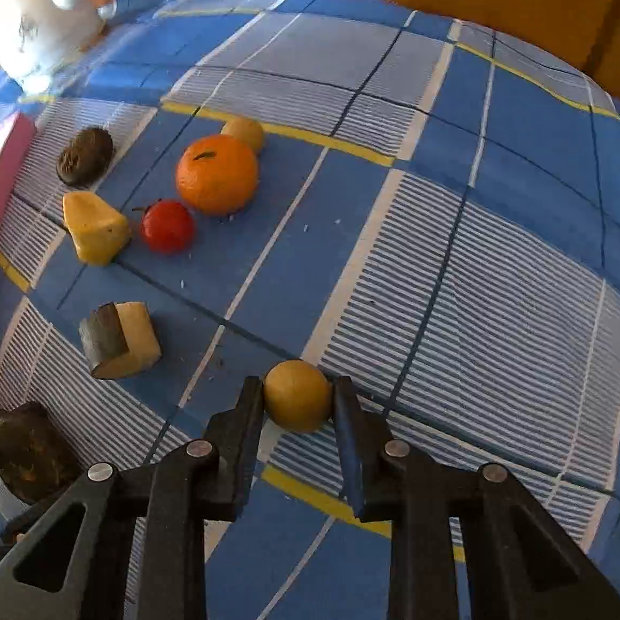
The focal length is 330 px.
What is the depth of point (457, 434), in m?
0.11
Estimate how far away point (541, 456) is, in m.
0.10
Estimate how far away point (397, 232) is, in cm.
14.4
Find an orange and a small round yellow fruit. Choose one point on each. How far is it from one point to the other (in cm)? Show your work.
Orange: at (217, 174), depth ≈ 13.2 cm
Small round yellow fruit: at (297, 402), depth ≈ 10.6 cm
Offset in the image plane ≈ 9.5 cm
Depth offset = 13.2 - 10.6 = 2.6 cm
Total distance = sqrt(offset in the image plane^2 + depth offset^2) = sqrt(9.5^2 + 2.6^2) = 9.8 cm
